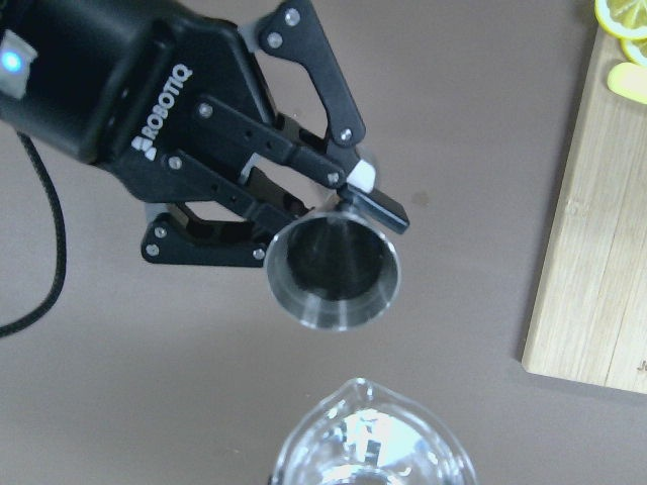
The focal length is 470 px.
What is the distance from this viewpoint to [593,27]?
353mm

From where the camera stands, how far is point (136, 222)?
1.429 feet

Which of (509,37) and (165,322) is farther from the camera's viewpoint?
(165,322)

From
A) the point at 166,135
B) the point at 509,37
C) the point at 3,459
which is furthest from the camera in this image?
the point at 3,459

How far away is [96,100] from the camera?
0.16 meters

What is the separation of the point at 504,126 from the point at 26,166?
43.3 centimetres

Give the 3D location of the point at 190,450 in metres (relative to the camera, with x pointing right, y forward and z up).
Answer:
(-0.134, 0.468, -0.210)

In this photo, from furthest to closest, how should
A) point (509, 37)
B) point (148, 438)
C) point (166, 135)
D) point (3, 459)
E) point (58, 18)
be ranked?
point (3, 459)
point (148, 438)
point (509, 37)
point (166, 135)
point (58, 18)

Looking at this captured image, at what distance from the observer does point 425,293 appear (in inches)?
16.02

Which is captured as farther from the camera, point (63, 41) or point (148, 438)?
point (148, 438)

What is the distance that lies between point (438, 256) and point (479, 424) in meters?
0.16

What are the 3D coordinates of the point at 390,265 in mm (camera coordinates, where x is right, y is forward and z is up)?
(24, 170, -9)

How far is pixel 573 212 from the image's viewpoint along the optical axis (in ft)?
1.19

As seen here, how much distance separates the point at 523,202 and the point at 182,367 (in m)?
0.34

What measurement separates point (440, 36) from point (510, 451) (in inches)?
14.27

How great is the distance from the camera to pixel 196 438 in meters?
0.47

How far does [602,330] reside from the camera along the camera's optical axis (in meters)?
0.37

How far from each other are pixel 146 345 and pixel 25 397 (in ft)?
0.51

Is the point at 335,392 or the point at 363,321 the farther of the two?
the point at 335,392

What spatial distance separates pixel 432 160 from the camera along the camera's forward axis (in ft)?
1.27

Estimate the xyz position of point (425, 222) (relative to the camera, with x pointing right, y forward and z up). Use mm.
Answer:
(85, 397, 15)

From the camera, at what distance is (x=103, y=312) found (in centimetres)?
45.6

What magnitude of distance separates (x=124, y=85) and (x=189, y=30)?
0.099 feet
